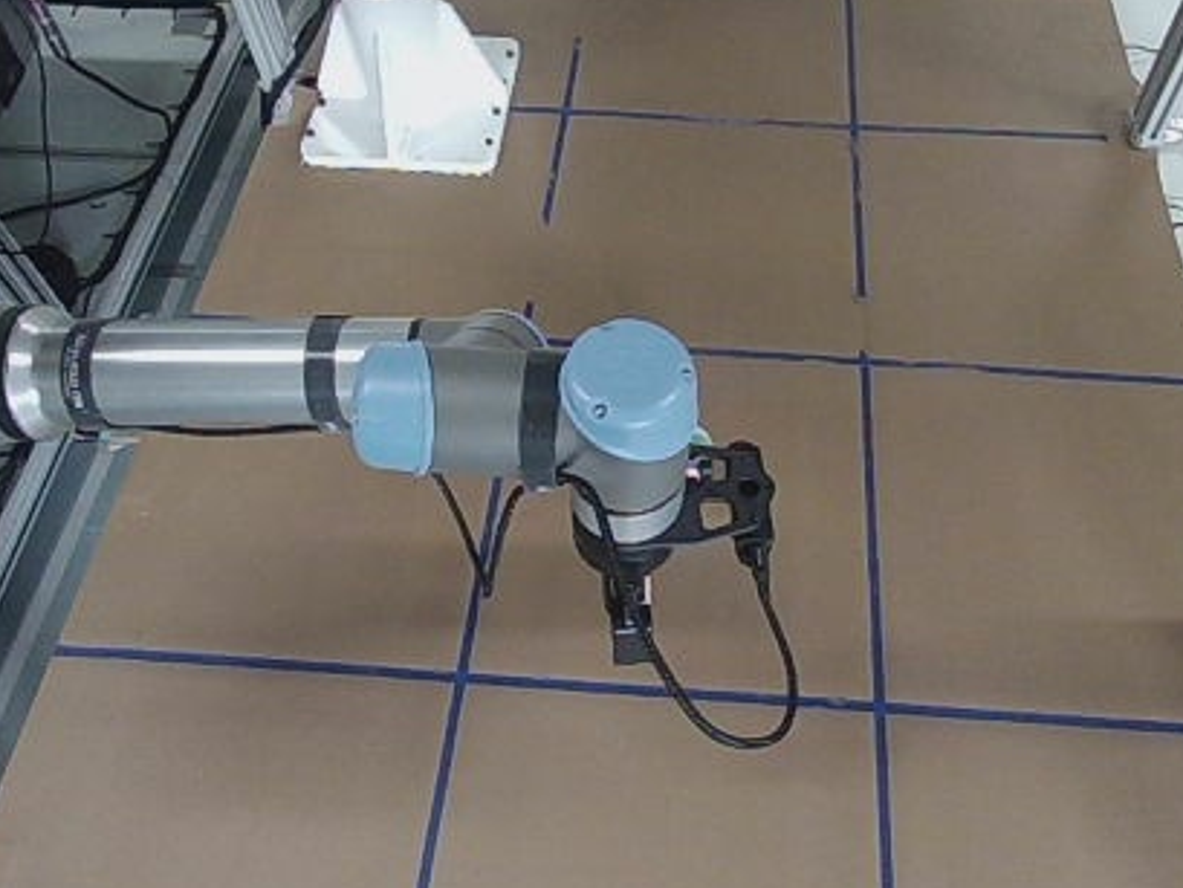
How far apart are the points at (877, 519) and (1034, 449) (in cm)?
19.9
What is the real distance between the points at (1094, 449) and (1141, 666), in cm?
24.6
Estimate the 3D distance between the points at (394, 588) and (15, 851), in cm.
38.6
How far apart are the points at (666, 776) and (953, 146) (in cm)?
91.8
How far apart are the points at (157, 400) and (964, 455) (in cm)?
81.1
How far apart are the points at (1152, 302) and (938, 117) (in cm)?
39.2
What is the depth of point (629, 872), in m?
0.927
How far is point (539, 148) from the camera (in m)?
1.445
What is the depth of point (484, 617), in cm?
106.2
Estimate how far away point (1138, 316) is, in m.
1.279
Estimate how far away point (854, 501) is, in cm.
113.4
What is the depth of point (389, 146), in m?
1.396
